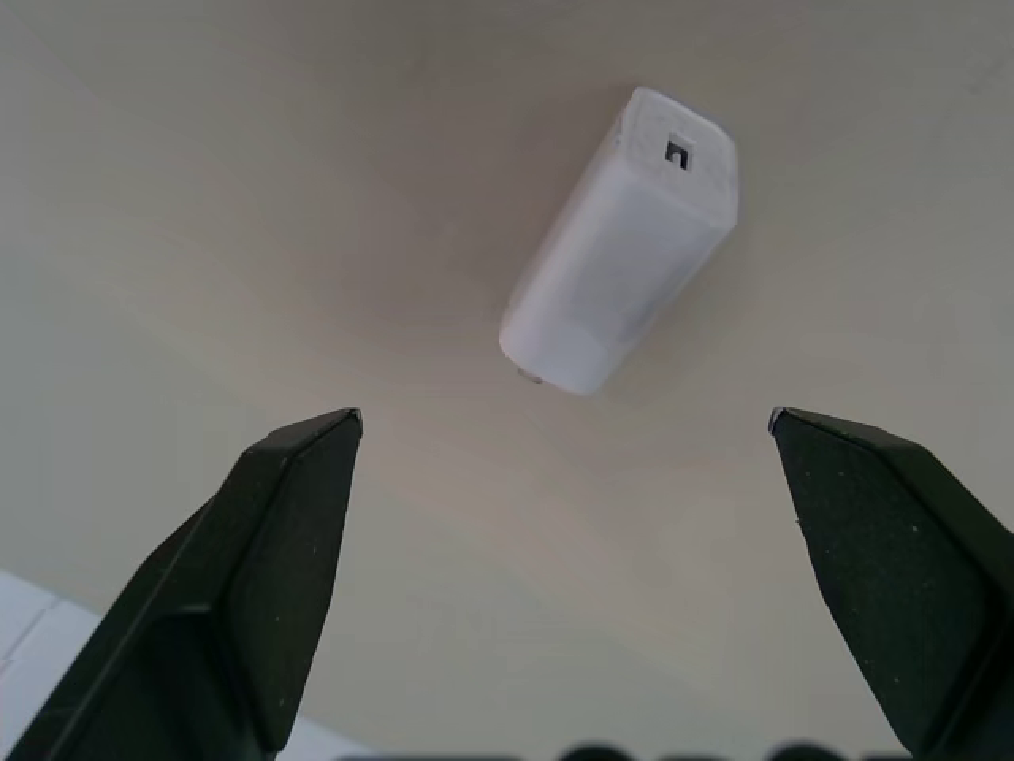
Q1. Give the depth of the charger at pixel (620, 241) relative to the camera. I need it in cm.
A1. The depth is 12 cm.

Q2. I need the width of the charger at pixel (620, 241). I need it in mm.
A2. Something like 27 mm.

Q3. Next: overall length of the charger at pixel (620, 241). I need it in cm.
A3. I'd guess 6 cm.

